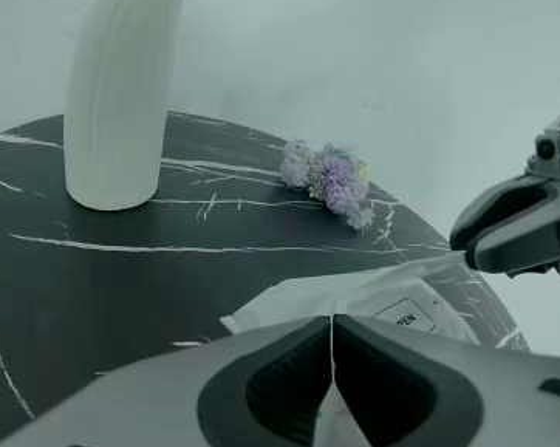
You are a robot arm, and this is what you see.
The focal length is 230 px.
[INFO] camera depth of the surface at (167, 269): 0.18m.
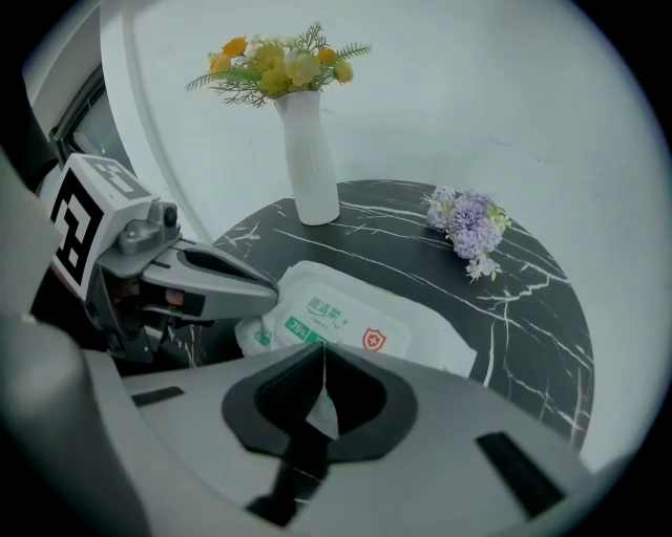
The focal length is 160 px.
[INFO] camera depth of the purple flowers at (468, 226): 0.18m.
